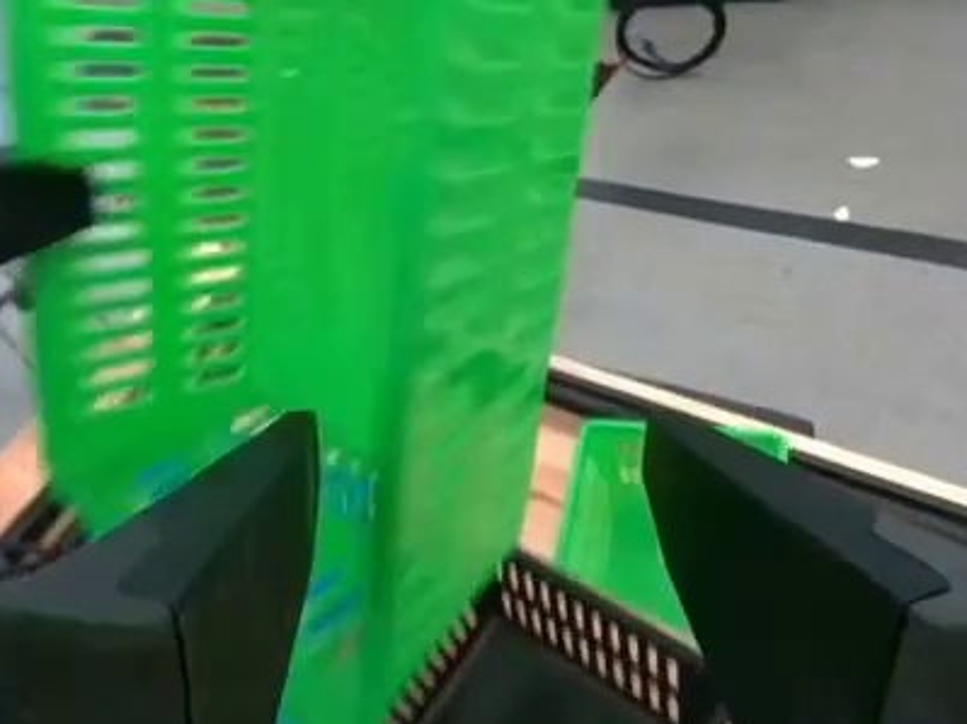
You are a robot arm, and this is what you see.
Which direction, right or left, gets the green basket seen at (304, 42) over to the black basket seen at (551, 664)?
right
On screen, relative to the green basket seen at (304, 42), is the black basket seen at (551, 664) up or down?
down
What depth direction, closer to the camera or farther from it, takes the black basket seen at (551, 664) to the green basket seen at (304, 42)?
closer
